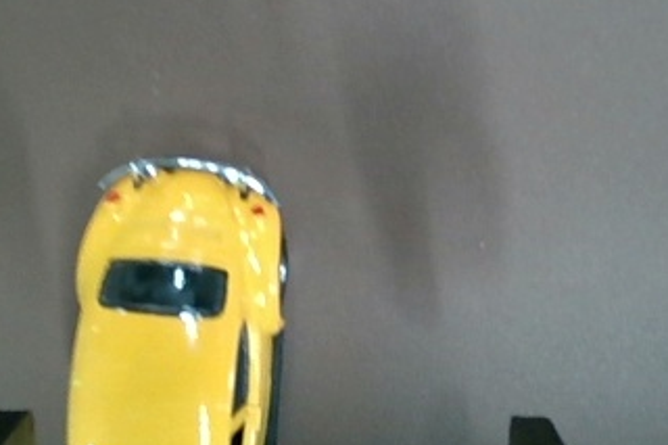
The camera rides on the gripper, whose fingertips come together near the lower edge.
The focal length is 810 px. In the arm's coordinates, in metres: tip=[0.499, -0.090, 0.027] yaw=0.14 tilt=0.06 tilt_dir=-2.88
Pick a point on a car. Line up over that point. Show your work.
Car: pixel (174, 400)
Spot straight below the gripper: (295, 369)
Error right in the picture: about -0.021 m
Error up in the picture: about 0.007 m, after correcting for the viewing angle (in raw pixels, the point is below the landing spot)
Picture right, in the arm's axes = (cos(yaw), sin(yaw)) = (cos(0.14), sin(0.14)) = (0.990, 0.140)
Picture up, in the arm's axes = (-sin(yaw), cos(yaw)) = (-0.140, 0.990)
Move = error right * picture right + error up * picture up = -0.021 * (0.990, 0.140) + 0.007 * (-0.140, 0.990) = (-0.022, 0.004) m
Goal = tip + move = (0.499, -0.090) + (-0.022, 0.004) = (0.477, -0.086) m
Distance to move = sqrt((-0.022)^2 + 0.004^2) = 0.022 m
Lined up to begin with (within 0.02 m)? 0.022 >= 0.02, so no
